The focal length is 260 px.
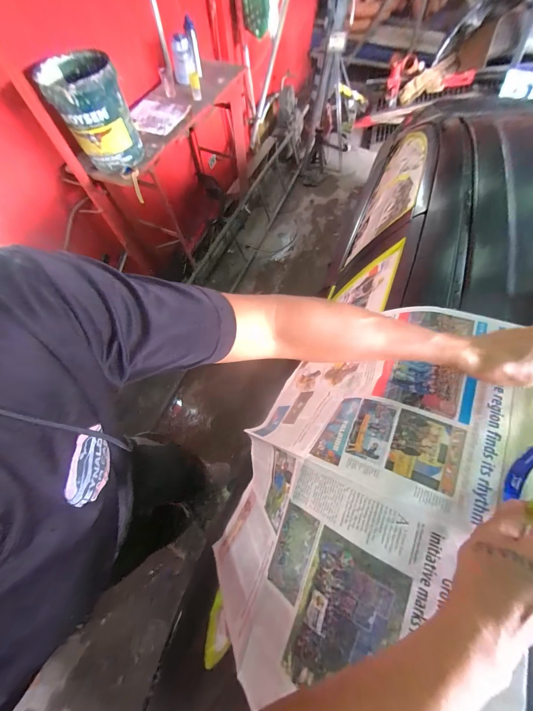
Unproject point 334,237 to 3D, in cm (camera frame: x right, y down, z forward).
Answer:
(59.5, -103.5, 230.6)

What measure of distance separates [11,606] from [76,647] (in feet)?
5.546

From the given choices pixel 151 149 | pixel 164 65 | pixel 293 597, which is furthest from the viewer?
pixel 164 65

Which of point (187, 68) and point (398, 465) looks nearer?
point (398, 465)

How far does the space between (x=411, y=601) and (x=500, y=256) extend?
117.3 cm

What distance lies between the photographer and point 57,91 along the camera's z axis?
978mm

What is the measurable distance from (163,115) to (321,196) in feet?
5.106

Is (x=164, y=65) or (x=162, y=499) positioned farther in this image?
(x=164, y=65)

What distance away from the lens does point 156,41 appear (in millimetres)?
1419

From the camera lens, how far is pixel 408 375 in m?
0.409

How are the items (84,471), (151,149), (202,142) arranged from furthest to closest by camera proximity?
1. (202,142)
2. (151,149)
3. (84,471)

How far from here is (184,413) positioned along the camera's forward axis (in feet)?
5.581

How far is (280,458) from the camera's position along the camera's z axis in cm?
51.9

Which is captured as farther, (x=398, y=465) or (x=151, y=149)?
(x=151, y=149)

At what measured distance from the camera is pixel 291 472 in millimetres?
464

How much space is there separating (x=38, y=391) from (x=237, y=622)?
1.629 feet

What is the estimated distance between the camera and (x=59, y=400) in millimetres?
208

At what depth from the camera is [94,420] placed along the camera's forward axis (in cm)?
26.4

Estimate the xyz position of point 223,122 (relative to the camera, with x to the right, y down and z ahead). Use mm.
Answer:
(-291, -1588, 1790)

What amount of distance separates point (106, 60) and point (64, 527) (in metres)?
1.626

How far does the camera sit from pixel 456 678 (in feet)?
0.629

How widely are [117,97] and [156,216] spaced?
0.644 metres

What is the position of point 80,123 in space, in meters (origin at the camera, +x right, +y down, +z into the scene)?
(-0.765, -0.954, 1.080)
